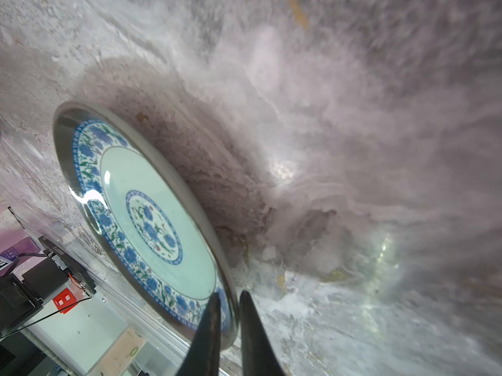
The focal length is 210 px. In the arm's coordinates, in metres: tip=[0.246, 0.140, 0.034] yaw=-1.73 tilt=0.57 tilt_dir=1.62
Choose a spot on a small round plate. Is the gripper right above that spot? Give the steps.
Small round plate: pixel (146, 218)
Spot straight below the gripper: (250, 262)
Error right in the picture ~ -0.074 m
Error up in the picture ~ -0.002 m
Picture right, in the arm's axes = (cos(yaw), sin(yaw)) = (cos(-1.73), sin(-1.73)) = (-0.159, -0.987)
Picture up, in the arm's axes = (-sin(yaw), cos(yaw)) = (0.987, -0.159)
Move = error right * picture right + error up * picture up = -0.074 * (-0.159, -0.987) + (-0.002) * (0.987, -0.159) = (0.010, 0.073) m
New position = tip + move = (0.246, 0.140) + (0.010, 0.073) = (0.256, 0.213) m
Length of the move = sqrt(0.010**2 + 0.073**2) = 0.074 m
Lined up (within 0.02 m)? 0.074 >= 0.02, so no
